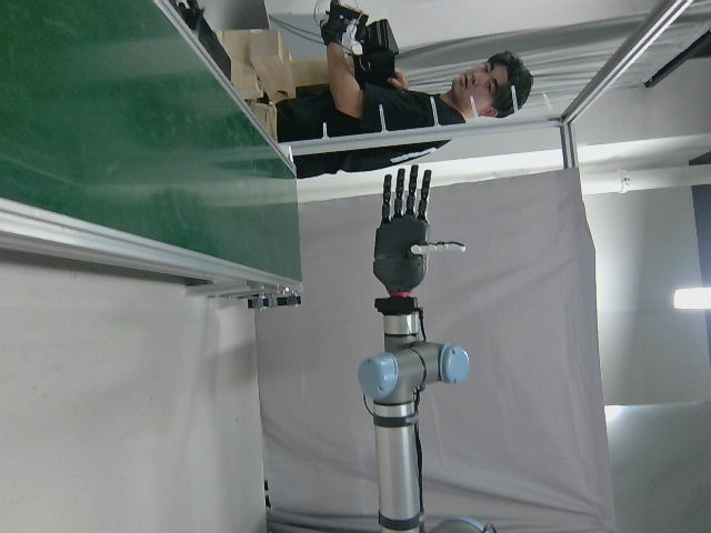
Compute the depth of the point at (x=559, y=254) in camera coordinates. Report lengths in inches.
55.1 in
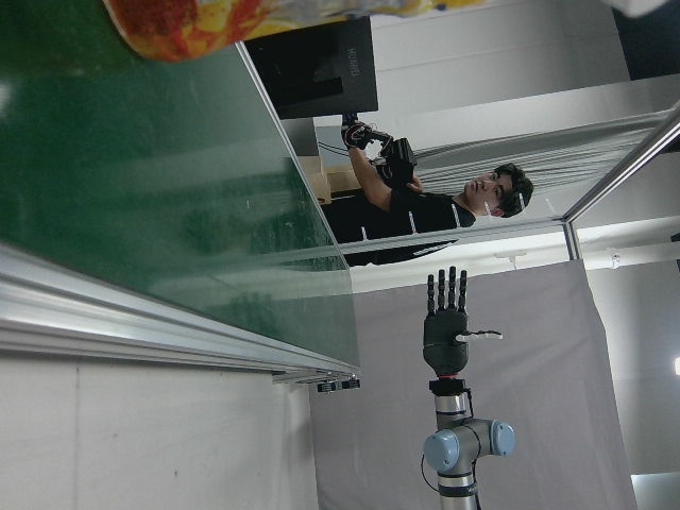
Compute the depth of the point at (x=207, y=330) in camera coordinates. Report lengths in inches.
12.8 in
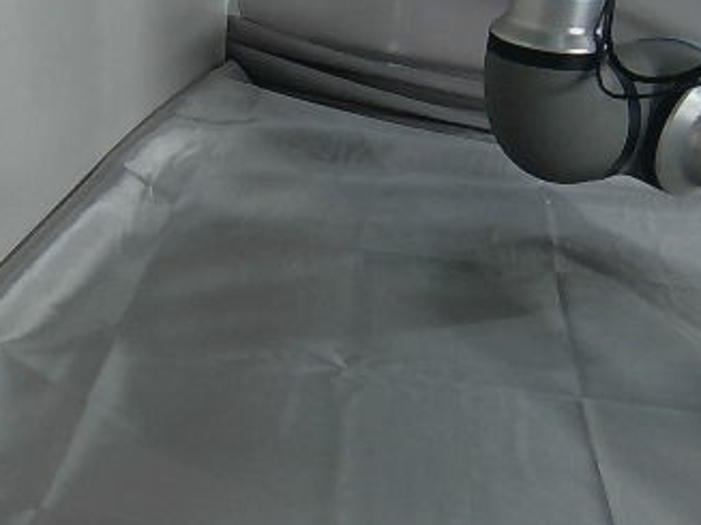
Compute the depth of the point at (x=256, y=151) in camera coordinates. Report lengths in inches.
41.5 in
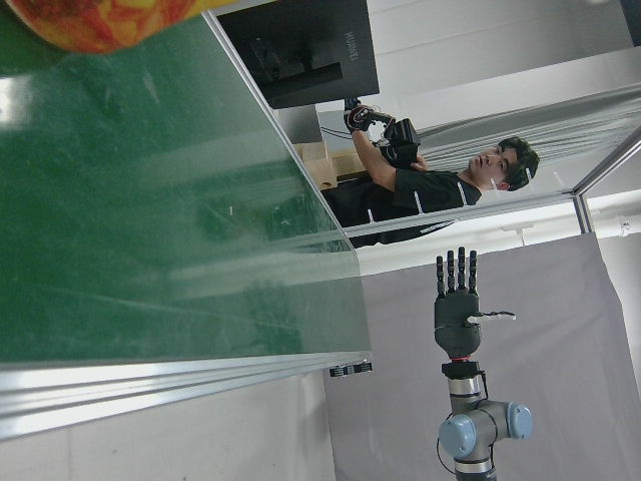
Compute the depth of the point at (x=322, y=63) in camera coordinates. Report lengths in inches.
42.1 in
